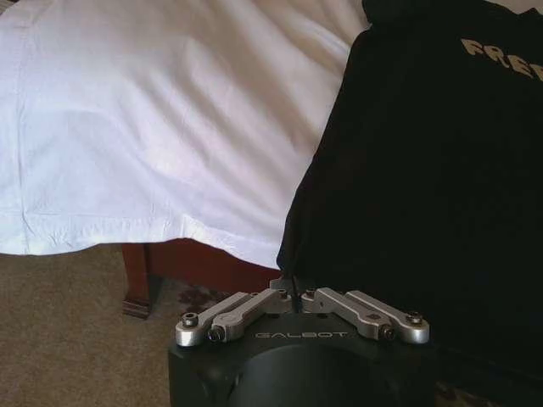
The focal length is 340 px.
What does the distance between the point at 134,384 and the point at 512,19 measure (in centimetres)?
97.8

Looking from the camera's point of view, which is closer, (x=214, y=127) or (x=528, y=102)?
(x=214, y=127)

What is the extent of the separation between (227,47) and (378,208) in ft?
0.65

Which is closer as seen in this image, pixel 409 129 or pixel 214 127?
pixel 214 127

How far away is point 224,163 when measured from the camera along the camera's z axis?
0.30 m

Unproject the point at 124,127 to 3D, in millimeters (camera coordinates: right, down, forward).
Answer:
(-126, -68, 284)

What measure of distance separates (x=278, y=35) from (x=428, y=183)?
0.21 metres

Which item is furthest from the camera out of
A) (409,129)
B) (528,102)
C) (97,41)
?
(528,102)

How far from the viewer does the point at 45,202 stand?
0.31 metres

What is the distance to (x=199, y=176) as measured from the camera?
303 mm

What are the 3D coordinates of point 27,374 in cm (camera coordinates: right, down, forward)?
(-45.1, 30.7, 61.3)

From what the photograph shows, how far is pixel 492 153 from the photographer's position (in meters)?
0.37

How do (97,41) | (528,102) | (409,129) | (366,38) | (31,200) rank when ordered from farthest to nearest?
(528,102) → (366,38) → (409,129) → (31,200) → (97,41)

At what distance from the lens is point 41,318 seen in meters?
0.67

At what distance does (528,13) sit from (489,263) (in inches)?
23.63

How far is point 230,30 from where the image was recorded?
317 millimetres

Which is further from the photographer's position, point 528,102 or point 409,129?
point 528,102

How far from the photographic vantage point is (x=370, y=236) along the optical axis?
28.3 centimetres

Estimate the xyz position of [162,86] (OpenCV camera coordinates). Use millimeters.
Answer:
(-92, -101, 278)

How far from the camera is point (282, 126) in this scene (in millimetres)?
309

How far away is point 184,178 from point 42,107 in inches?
4.97

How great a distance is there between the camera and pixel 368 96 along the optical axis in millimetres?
355

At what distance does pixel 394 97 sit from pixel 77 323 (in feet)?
2.32
